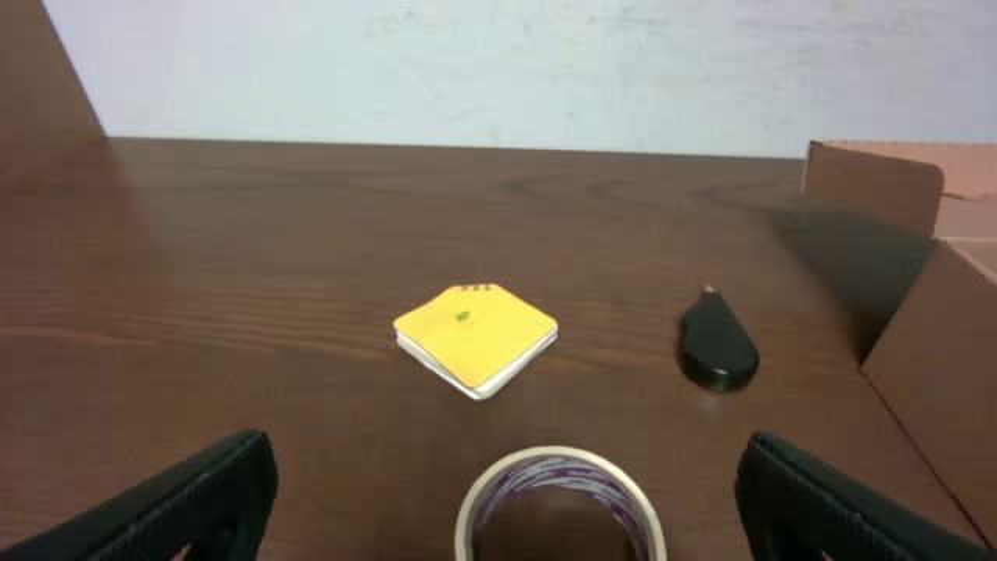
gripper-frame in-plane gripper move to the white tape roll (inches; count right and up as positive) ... [+0.8, -4.8]
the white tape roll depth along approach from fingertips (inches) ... 4.5
